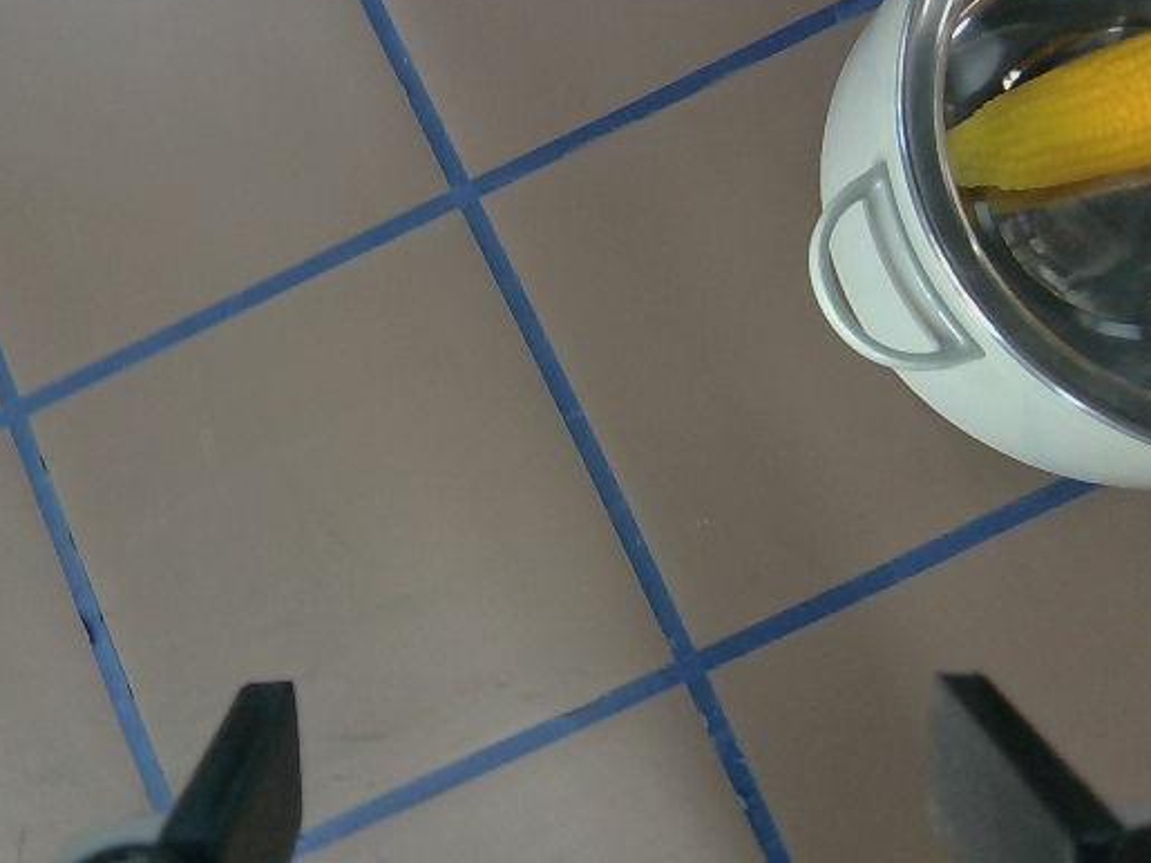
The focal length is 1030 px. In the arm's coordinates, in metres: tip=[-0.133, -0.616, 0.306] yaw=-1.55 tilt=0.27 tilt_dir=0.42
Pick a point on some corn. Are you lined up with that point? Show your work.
Corn: at (1140, 103)
Where the gripper would land: (626, 554)
Gap right in the image ≈ 0.187 m
Gap up in the image ≈ 0.165 m
Image right, in the arm's axes = (cos(yaw), sin(yaw)) = (cos(-1.55), sin(-1.55)) = (0.021, -1.000)
Image up, in the arm's axes = (-sin(yaw), cos(yaw)) = (1.000, 0.021)
Move = gap right × image right + gap up × image up = 0.187 × (0.021, -1.000) + 0.165 × (1.000, 0.021) = (0.169, -0.184) m
New position = tip + move = (-0.133, -0.616) + (0.169, -0.184) = (0.036, -0.800) m
Length of the move = √(0.169² + (-0.184)²) = 0.250 m
Lined up (within 0.02 m)? 0.250 ≥ 0.02, so no
